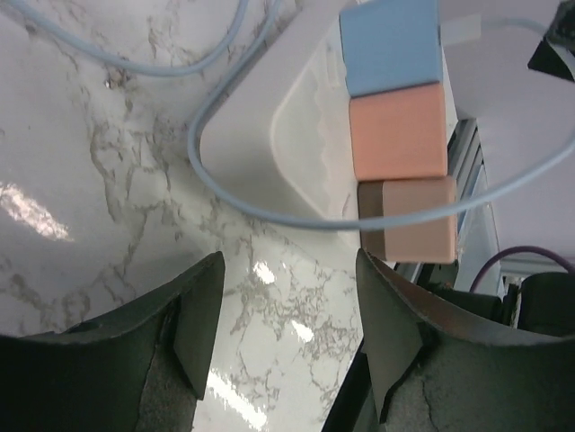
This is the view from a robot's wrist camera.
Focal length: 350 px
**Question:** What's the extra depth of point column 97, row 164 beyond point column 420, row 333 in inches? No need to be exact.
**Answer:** 2

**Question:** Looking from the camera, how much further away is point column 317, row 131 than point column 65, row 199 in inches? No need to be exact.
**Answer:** 1

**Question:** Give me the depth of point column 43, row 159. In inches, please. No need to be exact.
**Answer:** 4

